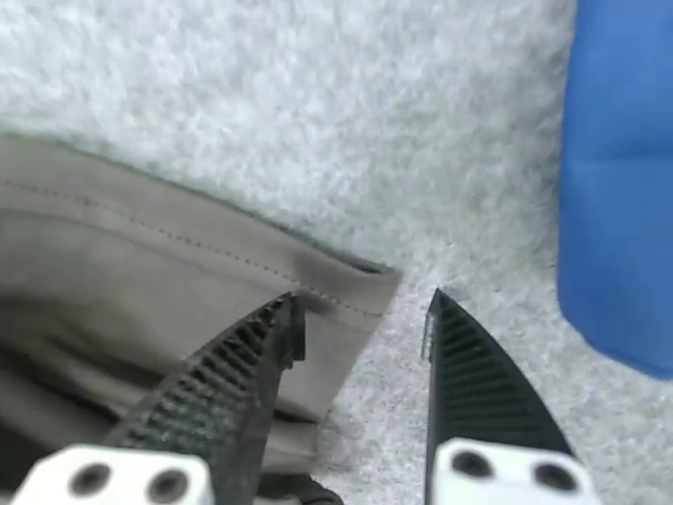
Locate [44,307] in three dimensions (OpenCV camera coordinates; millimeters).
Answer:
(-79, 17, 132)

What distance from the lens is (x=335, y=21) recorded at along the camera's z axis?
0.098 meters

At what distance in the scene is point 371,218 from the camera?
0.388 feet

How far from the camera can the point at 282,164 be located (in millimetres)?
113

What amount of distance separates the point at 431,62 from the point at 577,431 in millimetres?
124

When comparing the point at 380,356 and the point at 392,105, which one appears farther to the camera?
the point at 380,356

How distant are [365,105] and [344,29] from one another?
0.016 metres

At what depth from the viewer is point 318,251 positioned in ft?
0.399

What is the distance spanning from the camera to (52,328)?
0.135m

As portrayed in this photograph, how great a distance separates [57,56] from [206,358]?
73 mm

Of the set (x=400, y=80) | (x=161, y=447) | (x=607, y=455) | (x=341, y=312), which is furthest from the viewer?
(x=607, y=455)

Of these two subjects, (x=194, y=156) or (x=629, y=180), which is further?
(x=194, y=156)

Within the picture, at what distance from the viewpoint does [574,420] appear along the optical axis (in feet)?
0.489

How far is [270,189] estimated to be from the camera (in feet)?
0.381

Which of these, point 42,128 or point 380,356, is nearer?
point 42,128

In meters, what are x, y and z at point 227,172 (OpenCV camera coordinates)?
(-0.025, -0.018, 0.114)

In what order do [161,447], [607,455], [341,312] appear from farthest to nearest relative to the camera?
[607,455]
[341,312]
[161,447]

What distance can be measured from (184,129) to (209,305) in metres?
0.049

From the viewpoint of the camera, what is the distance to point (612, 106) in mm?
85

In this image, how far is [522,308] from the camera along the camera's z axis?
129 millimetres

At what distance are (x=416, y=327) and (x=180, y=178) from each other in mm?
74

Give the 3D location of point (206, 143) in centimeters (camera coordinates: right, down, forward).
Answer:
(-2.9, -2.4, 11.1)

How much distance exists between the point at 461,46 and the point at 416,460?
0.130 m
